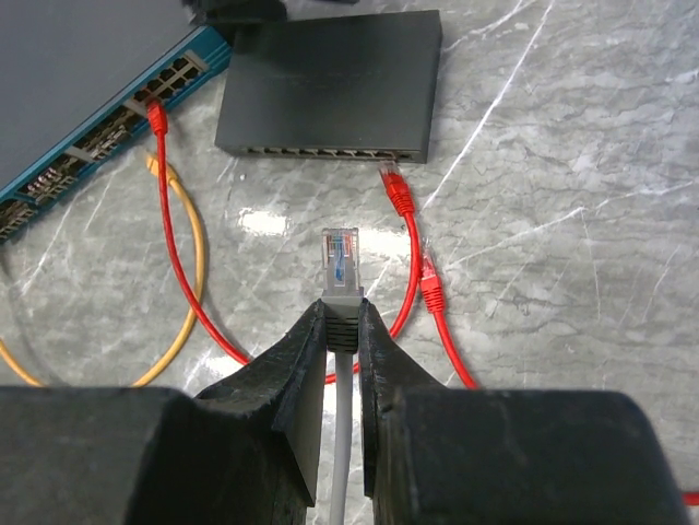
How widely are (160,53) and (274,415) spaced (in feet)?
1.163

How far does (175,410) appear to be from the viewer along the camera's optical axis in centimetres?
3.6

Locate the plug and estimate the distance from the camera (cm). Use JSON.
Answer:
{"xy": [341, 255], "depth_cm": 14.1}

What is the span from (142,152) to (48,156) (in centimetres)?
7.0

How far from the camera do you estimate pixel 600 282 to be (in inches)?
10.09

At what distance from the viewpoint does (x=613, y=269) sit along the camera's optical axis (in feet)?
0.837

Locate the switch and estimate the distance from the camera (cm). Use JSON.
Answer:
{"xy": [328, 82], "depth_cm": 30.3}

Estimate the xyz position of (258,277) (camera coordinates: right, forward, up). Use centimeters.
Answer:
(-7.5, 32.5, -1.3)

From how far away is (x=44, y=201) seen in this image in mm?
383

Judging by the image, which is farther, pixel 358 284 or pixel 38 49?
pixel 38 49

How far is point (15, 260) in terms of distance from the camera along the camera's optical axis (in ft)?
1.329

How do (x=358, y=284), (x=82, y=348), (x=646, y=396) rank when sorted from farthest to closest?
(x=82, y=348) → (x=646, y=396) → (x=358, y=284)

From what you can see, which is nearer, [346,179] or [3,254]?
[346,179]

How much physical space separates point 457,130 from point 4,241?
431 mm

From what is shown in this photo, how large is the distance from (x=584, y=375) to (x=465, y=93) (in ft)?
0.651

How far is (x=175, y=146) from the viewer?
1.204ft

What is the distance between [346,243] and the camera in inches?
5.55

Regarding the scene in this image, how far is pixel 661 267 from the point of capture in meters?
0.248

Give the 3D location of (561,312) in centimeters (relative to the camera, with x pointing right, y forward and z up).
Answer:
(12.4, 26.0, -3.2)
